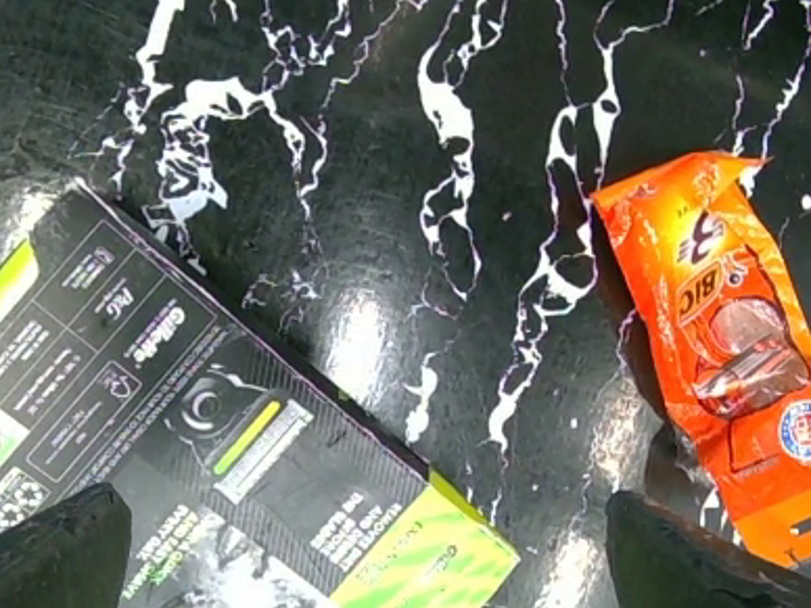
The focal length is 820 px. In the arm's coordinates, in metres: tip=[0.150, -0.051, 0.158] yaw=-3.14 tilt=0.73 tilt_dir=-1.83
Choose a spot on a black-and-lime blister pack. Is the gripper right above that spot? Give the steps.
Black-and-lime blister pack: at (308, 567)
Going straight down, the gripper lands at: (302, 416)
Offset right in the image: about 0.002 m
Offset up in the image: about -0.048 m
Image right, in the arm's axes = (cos(yaw), sin(yaw)) = (cos(-3.14), sin(-3.14)) = (-1.000, -0.002)
Image up, in the arm's axes = (-sin(yaw), cos(yaw)) = (0.002, -1.000)
Move = offset right * image right + offset up * image up = 0.002 * (-1.000, -0.002) + (-0.048) * (0.002, -1.000) = (-0.002, 0.048) m
Goal = tip + move = (0.150, -0.051) + (-0.002, 0.048) = (0.148, -0.003) m
Length of the move = sqrt((-0.002)^2 + 0.048^2) = 0.048 m
Lined up (within 0.02 m)? 0.048 >= 0.02, so no
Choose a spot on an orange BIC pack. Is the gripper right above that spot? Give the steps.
Orange BIC pack: at (805, 483)
Going straight down, the gripper lands at: (302, 416)
Offset right in the image: about 0.202 m
Offset up in the image: about -0.036 m
Image right, in the arm's axes = (cos(yaw), sin(yaw)) = (cos(-3.14), sin(-3.14)) = (-1.000, -0.002)
Image up, in the arm's axes = (-sin(yaw), cos(yaw)) = (0.002, -1.000)
Move = offset right * image right + offset up * image up = 0.202 * (-1.000, -0.002) + (-0.036) * (0.002, -1.000) = (-0.202, 0.036) m
Goal = tip + move = (0.150, -0.051) + (-0.202, 0.036) = (-0.052, -0.015) m
Length of the move = sqrt((-0.202)^2 + 0.036^2) = 0.205 m
Lined up (within 0.02 m)? 0.205 >= 0.02, so no
